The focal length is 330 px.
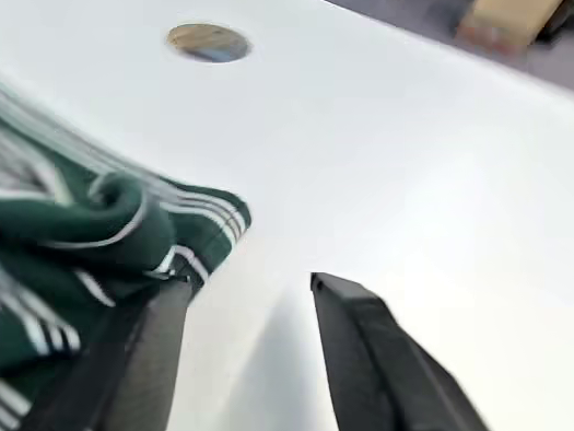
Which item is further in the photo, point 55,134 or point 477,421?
point 55,134

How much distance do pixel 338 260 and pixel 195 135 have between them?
0.303 feet

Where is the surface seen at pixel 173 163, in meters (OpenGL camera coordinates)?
(-0.051, 0.023, -0.146)

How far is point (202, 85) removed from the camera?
200 mm

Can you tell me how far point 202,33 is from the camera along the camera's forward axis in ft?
0.79

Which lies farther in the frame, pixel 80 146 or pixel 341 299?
pixel 80 146

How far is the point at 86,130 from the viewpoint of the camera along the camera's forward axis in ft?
0.51

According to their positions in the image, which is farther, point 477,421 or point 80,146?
point 80,146

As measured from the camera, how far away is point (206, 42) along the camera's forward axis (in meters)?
0.23

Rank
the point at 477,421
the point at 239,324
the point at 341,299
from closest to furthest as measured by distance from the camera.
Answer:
the point at 477,421
the point at 341,299
the point at 239,324

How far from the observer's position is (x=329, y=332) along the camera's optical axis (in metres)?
0.09

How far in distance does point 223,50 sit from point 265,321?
195 millimetres

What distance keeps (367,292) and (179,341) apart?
5.3 centimetres

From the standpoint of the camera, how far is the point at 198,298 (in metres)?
0.10

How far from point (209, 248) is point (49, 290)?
2.00 inches

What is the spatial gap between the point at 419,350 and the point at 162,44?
232 millimetres

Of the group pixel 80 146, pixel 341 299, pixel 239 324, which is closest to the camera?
pixel 341 299

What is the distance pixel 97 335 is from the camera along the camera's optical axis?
0.204 ft

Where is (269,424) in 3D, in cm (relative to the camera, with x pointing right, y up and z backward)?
(-0.5, -6.0, -9.1)

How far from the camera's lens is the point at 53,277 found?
91mm

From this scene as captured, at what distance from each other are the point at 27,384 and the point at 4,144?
103 mm

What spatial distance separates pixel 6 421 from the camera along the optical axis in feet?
0.26

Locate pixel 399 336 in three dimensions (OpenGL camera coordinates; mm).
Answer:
(23, -25, -67)
